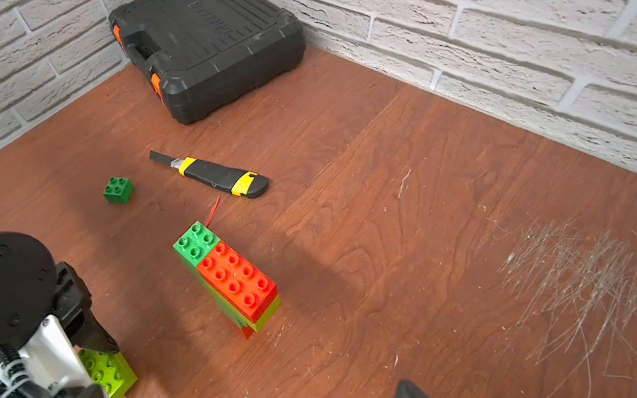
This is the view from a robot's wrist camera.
The actual distance between pixel (x=624, y=285) and pixel (x=230, y=11) is close to 66.7 cm.
The scene depth at pixel (x=337, y=235) is 43.6 cm.
The depth of pixel (x=145, y=299) is 37.5 cm.
The z-distance from the camera to pixel (x=624, y=285) is 41.6 cm.
The distance of pixel (x=145, y=299) from pixel (x=570, y=309) is about 46.6 cm.
Along the camera's viewing axis, pixel (x=230, y=11) is 62.1 cm out.
The Euclidean distance from pixel (x=431, y=172) to pixel (x=425, y=8) measures 23.1 cm.
